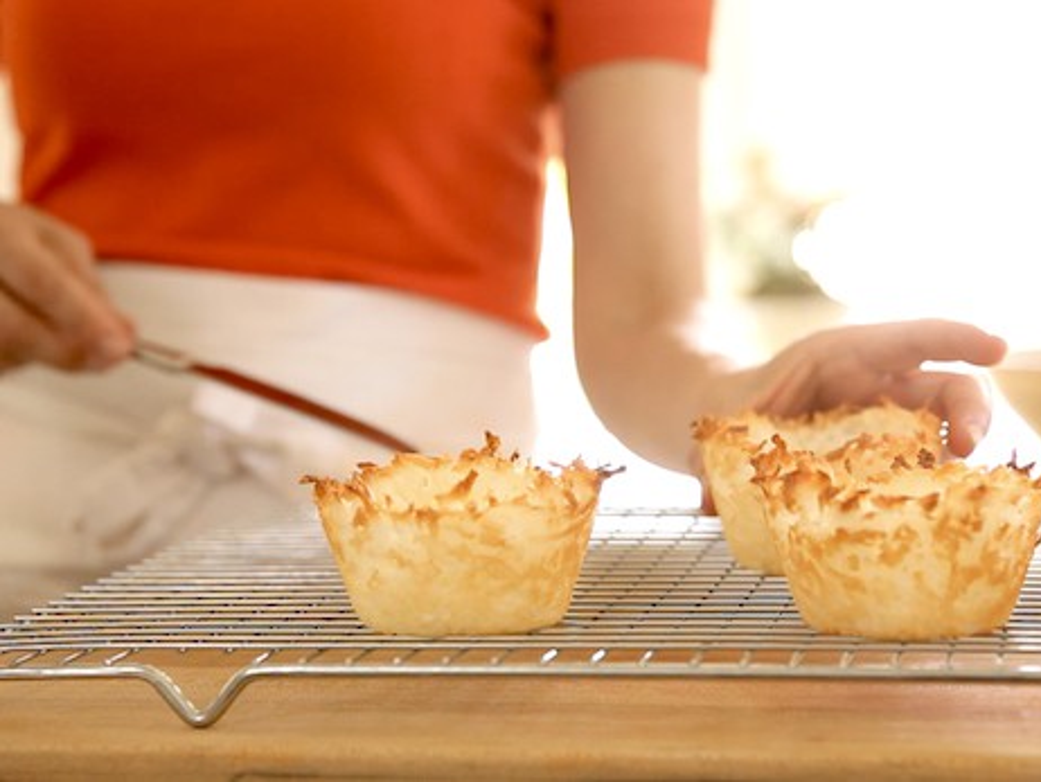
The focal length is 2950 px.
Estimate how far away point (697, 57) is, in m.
1.002
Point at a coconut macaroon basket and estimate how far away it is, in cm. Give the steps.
Location: (460, 541)
Edges: (330, 544), (589, 537)
Apparent size = sqrt((589 - 330)^2 + (544 - 537)^2) = 259 px
Real size ≈ 6.6 cm
Distance from the camera = focal length * real size / apparent size = 2950 * 6.6 / 259 = 75.2 cm
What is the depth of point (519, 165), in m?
1.027
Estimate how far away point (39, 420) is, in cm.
96.6
